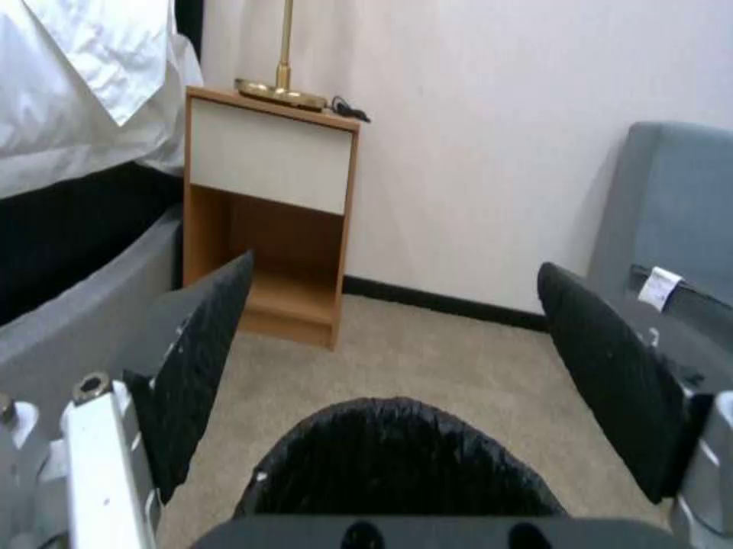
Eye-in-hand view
**Question:** i need the depth for the trash bin seen at 398,458
**Answer:** I'd estimate 373 mm.

**Question:** How big is the depth gap between point 674,253 and point 193,219?
**Answer:** That's about 174 mm.

**Question:** What's the depth of point 257,453 in this frame?
**Answer:** Somewhere near 675 mm.

**Question:** What depth does the camera see point 351,82 at?
**Answer:** Point 351,82 sits about 1170 mm away.

**Question:** What distance separates point 93,345 from the camera?
**Answer:** Maybe 619 mm.

**Question:** Am I right that point 493,316 is closer to the camera than point 270,462, or not?
**Answer:** No

**Question:** Kindly provide the distance between the trash bin seen at 398,458 and point 270,462.
**Answer:** roughly 141 mm

